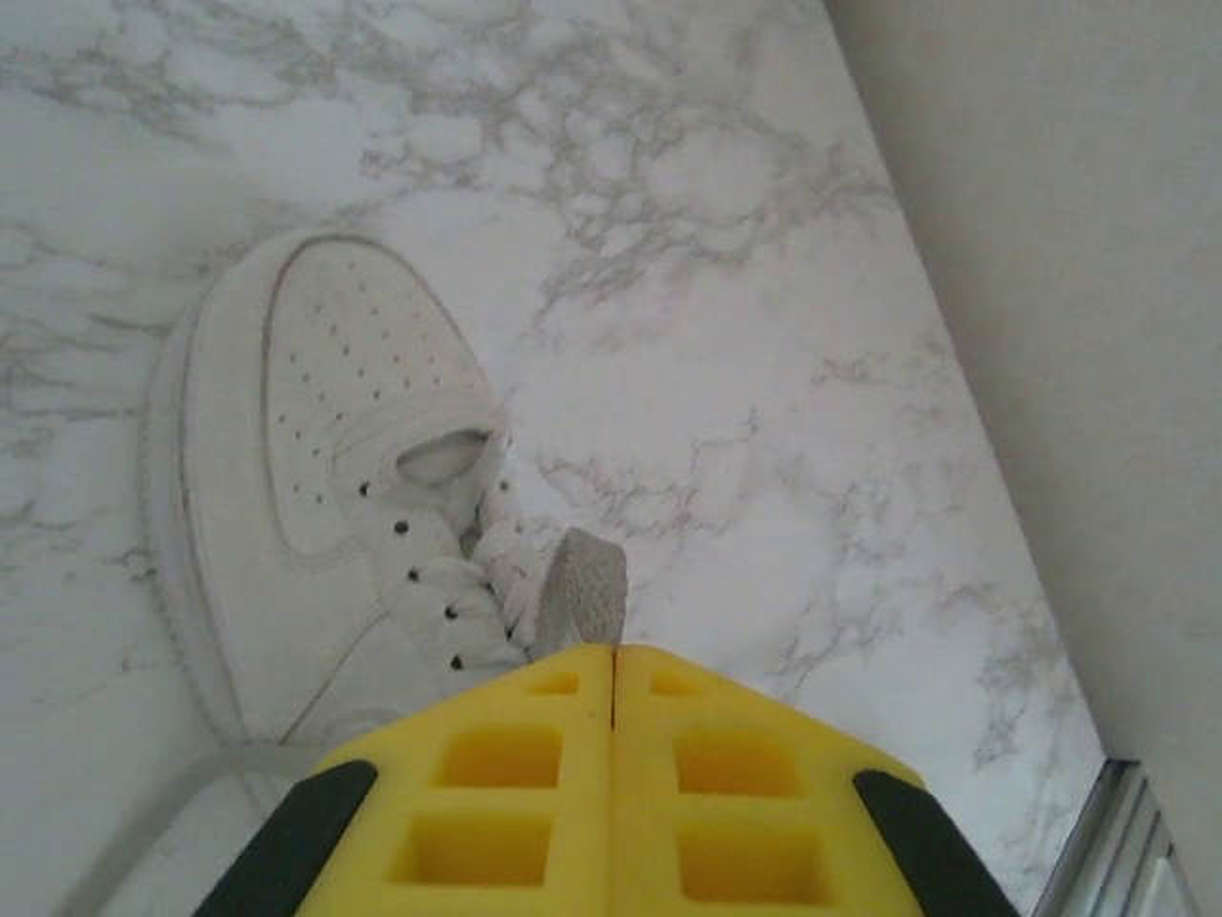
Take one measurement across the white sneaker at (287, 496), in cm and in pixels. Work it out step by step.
Physical size ≈ 10.3 cm
Endpoints: (153, 546), (501, 419)
Size in the image = √((501 - 153)² + (546 - 419)²) = 370 px
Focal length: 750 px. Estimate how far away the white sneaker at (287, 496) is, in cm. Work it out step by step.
Distance = focal length × physical size / size in the image = 750 × 10.3 / 370 = 20.9 cm
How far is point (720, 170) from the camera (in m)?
0.437
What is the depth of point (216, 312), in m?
0.211
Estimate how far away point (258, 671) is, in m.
0.191
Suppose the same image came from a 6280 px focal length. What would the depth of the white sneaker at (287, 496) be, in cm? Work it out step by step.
Distance = focal length × physical size / size in the image = 6280 × 10.3 / 370 = 174.8 cm
